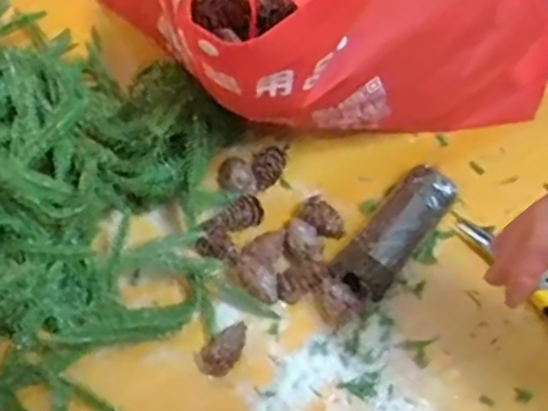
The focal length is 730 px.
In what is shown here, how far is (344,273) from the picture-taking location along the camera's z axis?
0.485 meters

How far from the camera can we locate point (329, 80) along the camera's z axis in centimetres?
46.0

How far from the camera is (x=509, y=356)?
47.5 centimetres

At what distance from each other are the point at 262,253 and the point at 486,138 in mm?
207

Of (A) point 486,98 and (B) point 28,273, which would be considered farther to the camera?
(A) point 486,98

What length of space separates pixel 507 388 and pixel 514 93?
227mm

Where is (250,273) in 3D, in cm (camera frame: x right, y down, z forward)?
(-1.5, 4.4, 47.2)

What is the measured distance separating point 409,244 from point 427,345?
6.8cm

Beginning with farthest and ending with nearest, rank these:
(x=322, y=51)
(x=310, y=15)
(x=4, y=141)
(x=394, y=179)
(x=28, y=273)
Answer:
(x=394, y=179), (x=4, y=141), (x=28, y=273), (x=322, y=51), (x=310, y=15)

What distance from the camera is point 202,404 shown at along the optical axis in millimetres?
457

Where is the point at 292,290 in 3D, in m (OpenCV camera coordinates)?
(0.013, 0.056, 0.482)

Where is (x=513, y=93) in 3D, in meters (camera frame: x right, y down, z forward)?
(0.183, -0.086, 0.560)

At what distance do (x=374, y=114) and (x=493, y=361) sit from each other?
0.181 meters

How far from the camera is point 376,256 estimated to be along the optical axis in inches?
19.02

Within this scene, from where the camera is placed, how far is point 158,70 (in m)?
0.546

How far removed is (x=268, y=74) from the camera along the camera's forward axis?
1.285 ft

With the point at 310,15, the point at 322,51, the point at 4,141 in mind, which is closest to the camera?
the point at 310,15

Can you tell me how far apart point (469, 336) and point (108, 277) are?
0.239 meters

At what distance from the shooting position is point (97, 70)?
1.902ft

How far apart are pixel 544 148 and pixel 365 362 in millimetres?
227

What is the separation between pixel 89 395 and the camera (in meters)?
0.456

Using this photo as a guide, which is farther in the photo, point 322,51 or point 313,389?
point 313,389

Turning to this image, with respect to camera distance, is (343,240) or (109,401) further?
(343,240)
